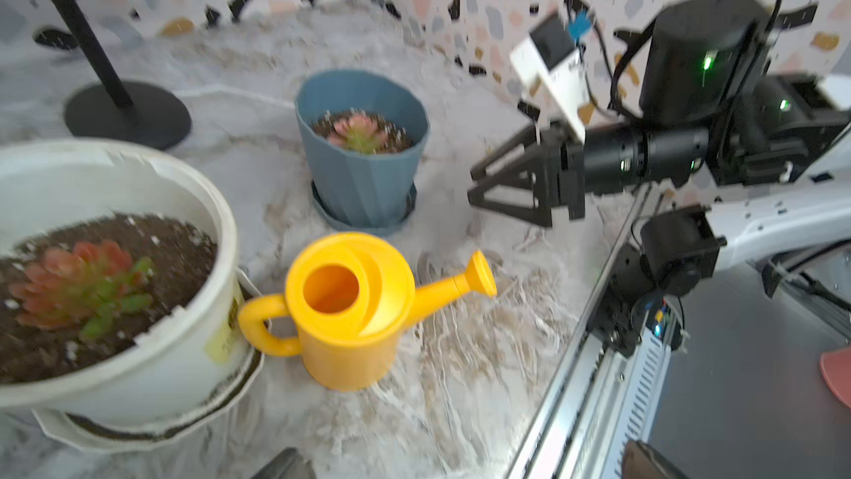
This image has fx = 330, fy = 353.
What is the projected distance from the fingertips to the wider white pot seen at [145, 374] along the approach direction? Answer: 8.1 centimetres
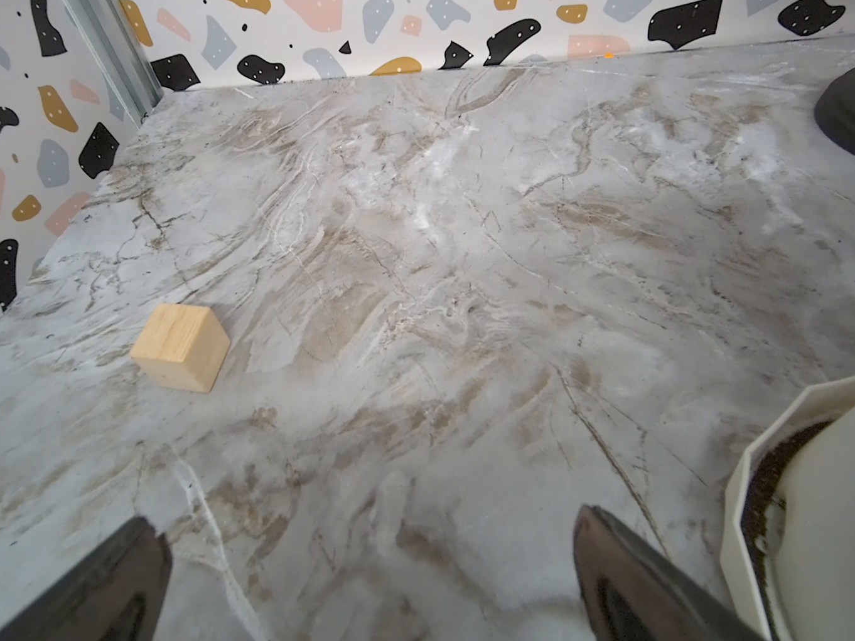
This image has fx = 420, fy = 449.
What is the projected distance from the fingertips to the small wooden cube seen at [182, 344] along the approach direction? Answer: 10.4 centimetres
